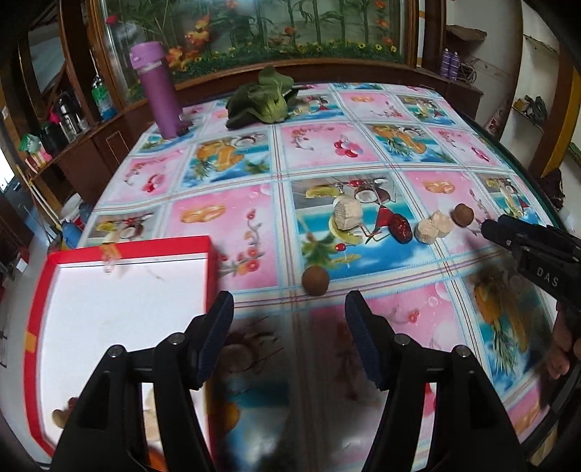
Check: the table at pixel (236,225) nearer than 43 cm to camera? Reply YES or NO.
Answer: YES
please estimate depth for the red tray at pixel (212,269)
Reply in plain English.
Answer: In this image, the depth of the red tray at pixel (212,269) is roughly 17.1 cm.
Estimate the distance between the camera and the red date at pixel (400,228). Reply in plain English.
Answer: The distance between the lens and the red date at pixel (400,228) is 18.3 cm.
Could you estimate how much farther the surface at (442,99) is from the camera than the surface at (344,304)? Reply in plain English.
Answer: Measured from the camera, the surface at (442,99) sits behind the surface at (344,304) by 24.2 cm.
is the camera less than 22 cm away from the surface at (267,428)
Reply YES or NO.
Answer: YES
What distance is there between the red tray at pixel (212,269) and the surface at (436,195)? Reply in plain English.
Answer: The real-world distance between the red tray at pixel (212,269) and the surface at (436,195) is approximately 25.4 cm.
